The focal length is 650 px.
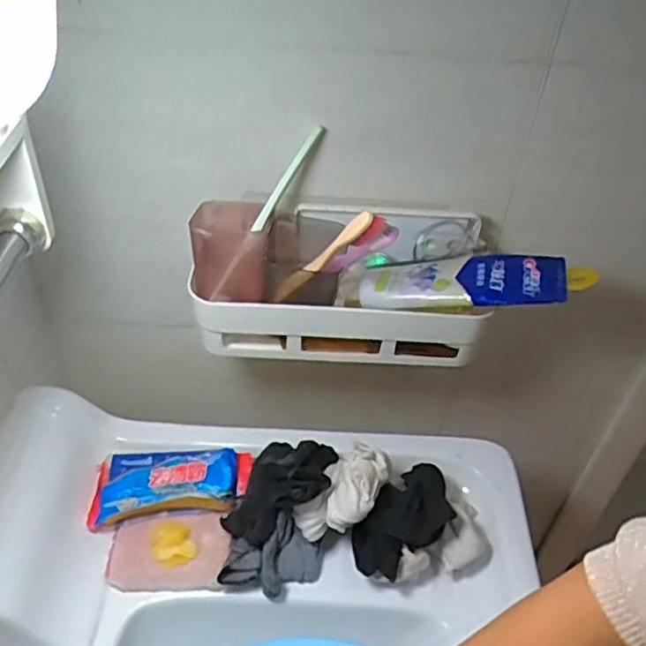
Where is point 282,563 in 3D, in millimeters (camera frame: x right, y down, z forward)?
(-36, 214, 582)

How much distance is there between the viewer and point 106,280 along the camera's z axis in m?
0.661

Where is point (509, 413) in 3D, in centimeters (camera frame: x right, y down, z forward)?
(22.3, 10.8, 78.1)

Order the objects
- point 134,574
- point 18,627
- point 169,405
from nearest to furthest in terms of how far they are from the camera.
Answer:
point 18,627
point 134,574
point 169,405

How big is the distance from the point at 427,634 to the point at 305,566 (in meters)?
0.121

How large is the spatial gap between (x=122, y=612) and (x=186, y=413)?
25.2cm

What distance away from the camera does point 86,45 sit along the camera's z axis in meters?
0.499

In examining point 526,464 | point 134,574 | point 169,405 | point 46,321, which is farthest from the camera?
point 526,464

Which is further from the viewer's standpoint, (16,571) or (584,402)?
(584,402)

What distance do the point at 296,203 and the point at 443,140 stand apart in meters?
0.138

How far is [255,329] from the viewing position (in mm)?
544

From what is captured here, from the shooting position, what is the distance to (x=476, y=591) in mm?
588

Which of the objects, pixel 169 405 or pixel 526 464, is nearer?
pixel 169 405

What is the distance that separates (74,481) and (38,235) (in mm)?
270

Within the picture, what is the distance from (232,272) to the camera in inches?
21.75

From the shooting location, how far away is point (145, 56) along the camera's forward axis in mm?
500

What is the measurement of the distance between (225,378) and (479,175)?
0.361m

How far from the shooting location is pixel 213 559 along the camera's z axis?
23.15 inches

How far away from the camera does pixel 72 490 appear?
60.1cm

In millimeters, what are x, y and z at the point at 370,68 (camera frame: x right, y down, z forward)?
(37, -199, 511)

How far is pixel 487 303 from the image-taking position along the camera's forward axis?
1.677 feet

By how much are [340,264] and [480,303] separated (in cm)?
11.4

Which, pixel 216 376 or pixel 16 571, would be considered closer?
pixel 16 571
